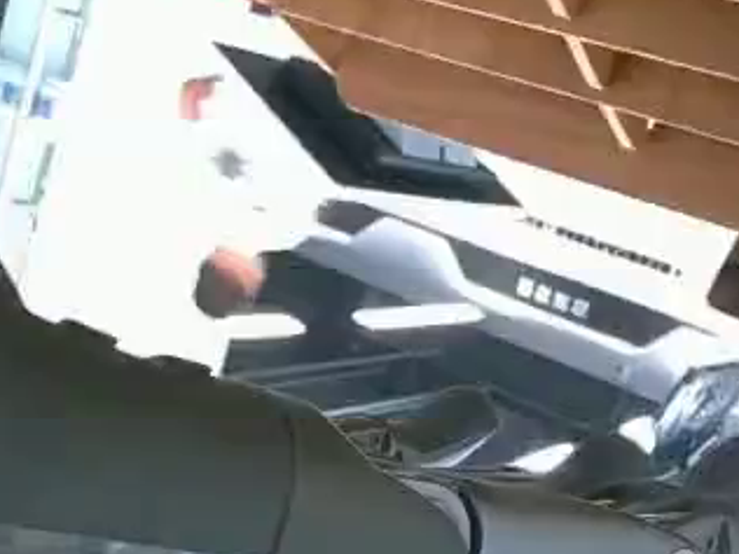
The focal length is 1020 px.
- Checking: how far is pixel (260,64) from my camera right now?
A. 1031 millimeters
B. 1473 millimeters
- B
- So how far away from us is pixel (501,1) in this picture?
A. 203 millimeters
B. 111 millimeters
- A
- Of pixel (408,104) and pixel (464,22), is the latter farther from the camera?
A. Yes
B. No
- B
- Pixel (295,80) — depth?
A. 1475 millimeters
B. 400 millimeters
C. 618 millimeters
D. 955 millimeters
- A
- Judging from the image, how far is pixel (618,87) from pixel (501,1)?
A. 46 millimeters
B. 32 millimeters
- B
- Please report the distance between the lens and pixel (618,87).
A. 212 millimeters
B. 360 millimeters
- A
